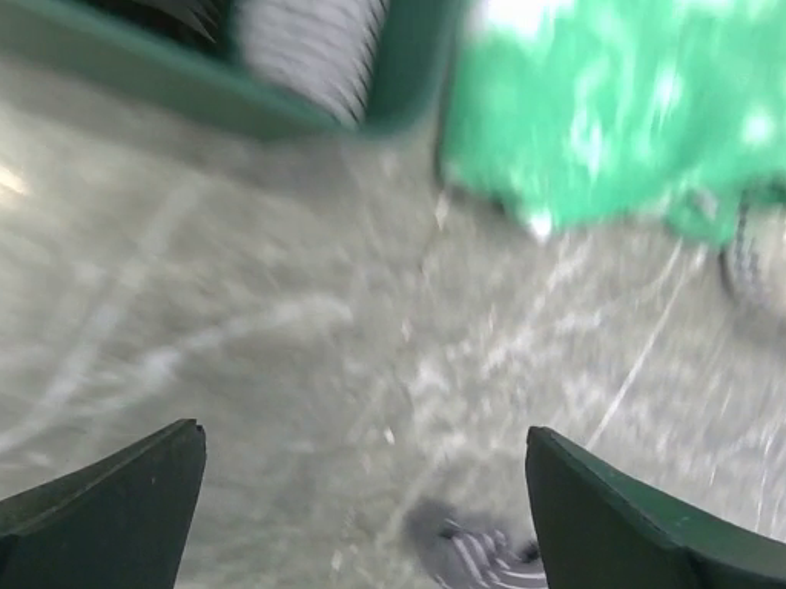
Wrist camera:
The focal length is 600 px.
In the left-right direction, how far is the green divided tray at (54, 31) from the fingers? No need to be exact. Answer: 0.08 metres left
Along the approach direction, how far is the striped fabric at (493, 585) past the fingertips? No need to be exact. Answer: ~0.02 metres
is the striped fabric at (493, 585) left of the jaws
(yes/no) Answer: no
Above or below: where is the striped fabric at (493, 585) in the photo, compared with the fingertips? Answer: below
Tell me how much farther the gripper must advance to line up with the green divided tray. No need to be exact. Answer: ~0.09 metres
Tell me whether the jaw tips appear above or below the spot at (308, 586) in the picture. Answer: above
